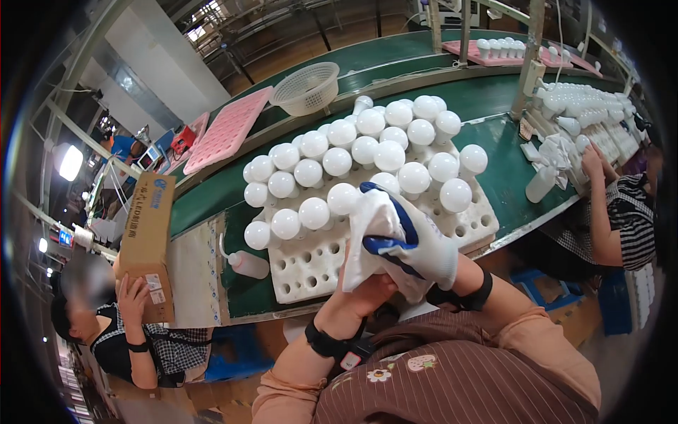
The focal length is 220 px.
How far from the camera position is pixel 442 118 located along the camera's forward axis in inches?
17.51

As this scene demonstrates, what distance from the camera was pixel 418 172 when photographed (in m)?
0.407

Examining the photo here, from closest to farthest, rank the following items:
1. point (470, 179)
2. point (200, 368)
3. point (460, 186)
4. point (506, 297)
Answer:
point (506, 297)
point (460, 186)
point (470, 179)
point (200, 368)

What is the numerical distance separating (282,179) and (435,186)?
1.186 ft

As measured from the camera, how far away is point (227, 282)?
614mm

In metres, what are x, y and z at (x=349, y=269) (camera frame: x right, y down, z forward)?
(0.010, 0.058, 0.241)

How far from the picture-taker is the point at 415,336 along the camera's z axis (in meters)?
0.357

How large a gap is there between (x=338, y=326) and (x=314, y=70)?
845mm

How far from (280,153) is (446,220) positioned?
40.7 cm

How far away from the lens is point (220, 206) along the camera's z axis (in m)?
0.878

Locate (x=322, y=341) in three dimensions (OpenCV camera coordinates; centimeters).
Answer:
(-2.7, 18.5, 28.9)

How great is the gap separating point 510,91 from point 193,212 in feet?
5.183

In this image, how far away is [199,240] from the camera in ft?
2.343

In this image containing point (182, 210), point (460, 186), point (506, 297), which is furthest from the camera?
point (182, 210)

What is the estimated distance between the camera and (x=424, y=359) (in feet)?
0.769

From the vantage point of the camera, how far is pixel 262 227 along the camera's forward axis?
1.540ft

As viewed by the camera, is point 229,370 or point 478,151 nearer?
point 478,151

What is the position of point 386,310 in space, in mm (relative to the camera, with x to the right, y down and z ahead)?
(202, 398, 864)

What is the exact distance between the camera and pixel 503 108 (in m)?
0.590

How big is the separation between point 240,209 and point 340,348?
0.594 metres

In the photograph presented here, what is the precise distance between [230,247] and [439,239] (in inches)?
25.72

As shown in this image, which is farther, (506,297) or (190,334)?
(190,334)

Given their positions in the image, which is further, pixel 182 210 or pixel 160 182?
pixel 182 210
